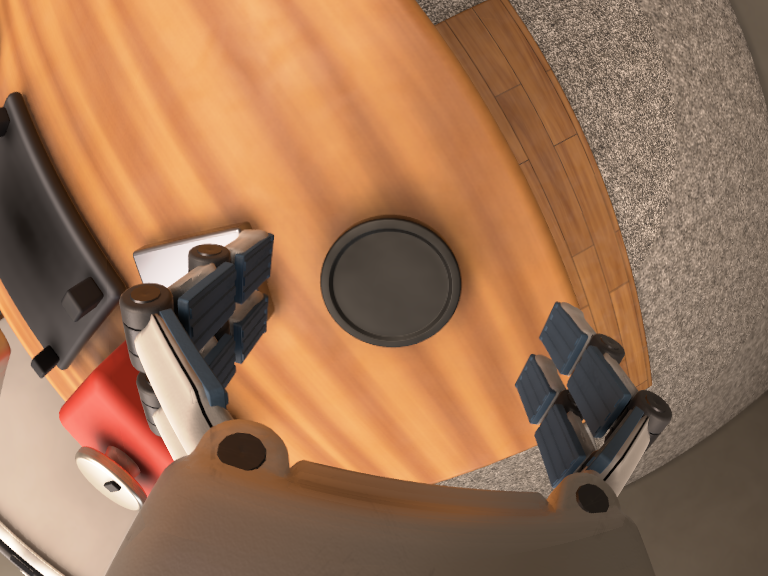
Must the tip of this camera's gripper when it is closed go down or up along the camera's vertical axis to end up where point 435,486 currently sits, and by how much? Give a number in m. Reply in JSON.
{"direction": "down", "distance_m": 0.021}

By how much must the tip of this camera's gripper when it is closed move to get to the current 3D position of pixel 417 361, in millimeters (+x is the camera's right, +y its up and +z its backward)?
(12, -35, -76)

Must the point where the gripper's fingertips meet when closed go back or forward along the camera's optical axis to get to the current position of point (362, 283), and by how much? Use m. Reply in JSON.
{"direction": "forward", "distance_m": 0.035}

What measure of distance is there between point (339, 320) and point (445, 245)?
2.77 inches

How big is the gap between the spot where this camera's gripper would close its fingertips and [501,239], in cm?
7.8

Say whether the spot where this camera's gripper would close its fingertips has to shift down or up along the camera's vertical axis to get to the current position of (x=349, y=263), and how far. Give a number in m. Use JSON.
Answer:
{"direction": "up", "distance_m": 0.025}

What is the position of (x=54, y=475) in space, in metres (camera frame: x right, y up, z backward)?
(-0.868, -0.494, -0.541)

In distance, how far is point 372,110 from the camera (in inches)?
6.41

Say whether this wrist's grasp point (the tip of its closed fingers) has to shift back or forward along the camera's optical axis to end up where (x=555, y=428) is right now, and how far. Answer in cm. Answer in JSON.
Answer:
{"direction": "back", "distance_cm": 3.4}

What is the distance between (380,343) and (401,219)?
7.1cm

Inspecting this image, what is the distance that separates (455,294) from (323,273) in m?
0.069

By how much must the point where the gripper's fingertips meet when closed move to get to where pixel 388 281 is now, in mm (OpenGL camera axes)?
(-7, 16, -34)

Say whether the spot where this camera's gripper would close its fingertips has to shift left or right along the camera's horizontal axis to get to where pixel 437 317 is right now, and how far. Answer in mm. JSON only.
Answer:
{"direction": "right", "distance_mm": 19}

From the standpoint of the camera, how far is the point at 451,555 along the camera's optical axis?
37 millimetres

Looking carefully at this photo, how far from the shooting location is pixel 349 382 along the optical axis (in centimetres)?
23.6

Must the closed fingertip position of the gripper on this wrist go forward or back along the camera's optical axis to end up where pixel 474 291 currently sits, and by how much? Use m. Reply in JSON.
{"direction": "forward", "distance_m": 0.053}

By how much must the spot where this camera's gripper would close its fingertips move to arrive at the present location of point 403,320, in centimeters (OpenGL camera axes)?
(0.1, -0.5, -4.3)

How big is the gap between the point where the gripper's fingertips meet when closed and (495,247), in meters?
0.075

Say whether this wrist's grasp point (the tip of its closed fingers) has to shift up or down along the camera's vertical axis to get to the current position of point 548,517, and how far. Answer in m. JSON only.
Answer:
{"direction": "down", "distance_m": 0.025}

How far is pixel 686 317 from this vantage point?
3.612 feet
